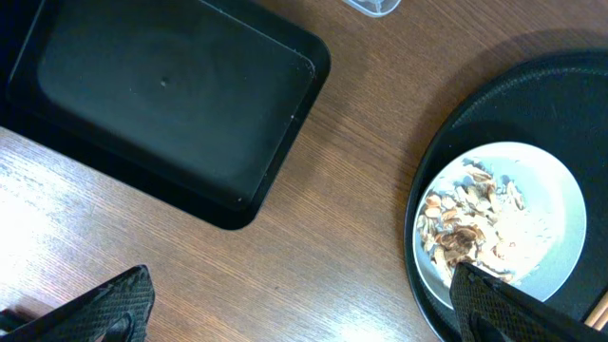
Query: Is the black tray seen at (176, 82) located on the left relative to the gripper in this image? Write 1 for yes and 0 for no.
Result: 1
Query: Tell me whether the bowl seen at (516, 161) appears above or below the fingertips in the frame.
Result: above
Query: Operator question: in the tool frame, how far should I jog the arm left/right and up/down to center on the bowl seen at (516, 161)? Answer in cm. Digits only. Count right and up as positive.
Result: (22.2, -6.0)
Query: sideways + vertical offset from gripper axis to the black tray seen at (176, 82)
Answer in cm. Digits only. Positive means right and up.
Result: (-12.3, 2.1)
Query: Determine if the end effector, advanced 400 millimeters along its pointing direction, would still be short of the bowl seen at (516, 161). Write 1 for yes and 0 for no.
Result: 0
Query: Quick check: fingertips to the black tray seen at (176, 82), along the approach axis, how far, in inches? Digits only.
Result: 9.0
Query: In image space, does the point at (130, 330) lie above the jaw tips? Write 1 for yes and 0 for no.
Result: 0
